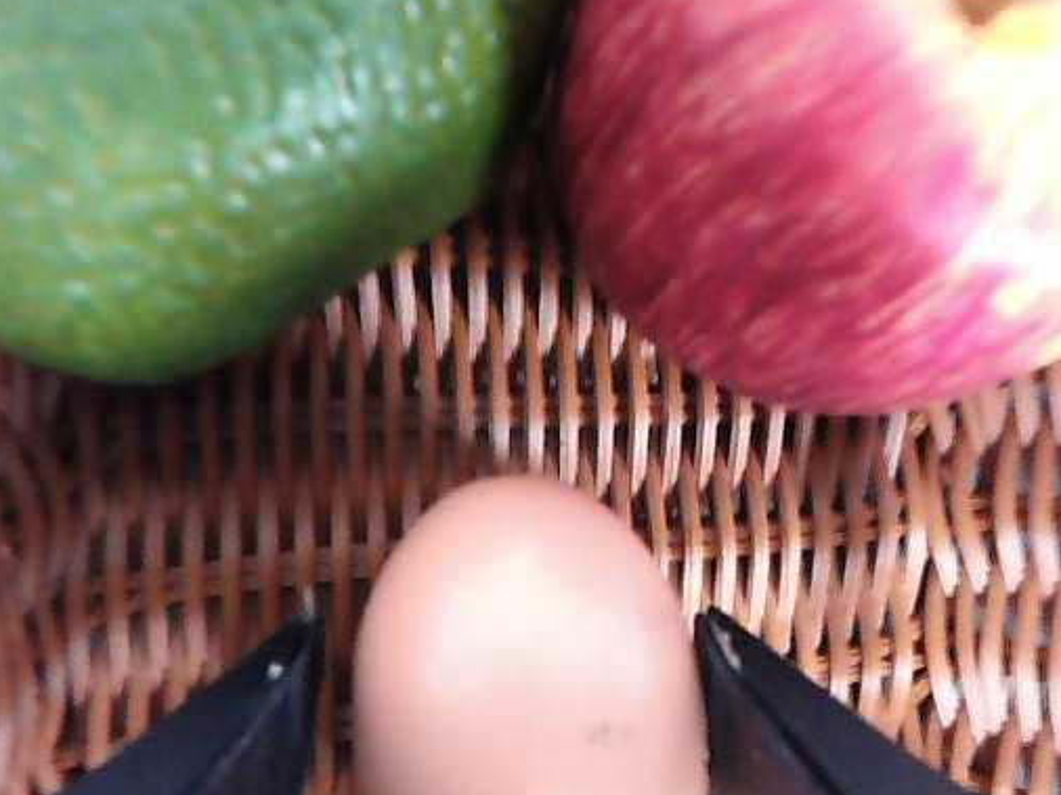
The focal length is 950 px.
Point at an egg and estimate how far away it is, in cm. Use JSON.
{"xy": [531, 743], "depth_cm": 10.3}
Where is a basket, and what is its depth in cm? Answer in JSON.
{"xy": [57, 550], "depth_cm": 13.2}
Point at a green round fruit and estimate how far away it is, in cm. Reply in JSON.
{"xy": [137, 131], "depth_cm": 8.5}
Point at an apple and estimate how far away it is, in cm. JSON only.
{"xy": [862, 135], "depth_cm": 7.8}
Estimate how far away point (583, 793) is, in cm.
10.2
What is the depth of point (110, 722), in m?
0.136
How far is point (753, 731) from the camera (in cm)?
9.9
